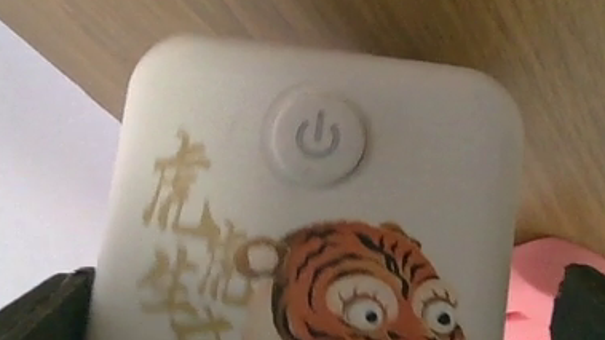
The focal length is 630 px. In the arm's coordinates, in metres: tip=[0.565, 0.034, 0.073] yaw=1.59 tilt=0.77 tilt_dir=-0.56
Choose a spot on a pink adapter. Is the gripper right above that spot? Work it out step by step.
Pink adapter: pixel (538, 262)
Going straight down, the gripper lands at: (451, 43)
Error right in the image ≈ 0.040 m
Error up in the image ≈ -0.068 m
Image right, in the arm's axes = (cos(yaw), sin(yaw)) = (cos(1.59), sin(1.59)) = (-0.019, 1.000)
Image up, in the arm's axes = (-sin(yaw), cos(yaw)) = (-1.000, -0.019)
Move = error right × image right + error up × image up = 0.040 × (-0.019, 1.000) + (-0.068) × (-1.000, -0.019) = (0.067, 0.041) m
Target = tip + move = (0.565, 0.034) + (0.067, 0.041) = (0.632, 0.075) m
Distance to move = √(0.067² + 0.041²) = 0.079 m
Lined up (within 0.02 m)? 0.079 ≥ 0.02, so no
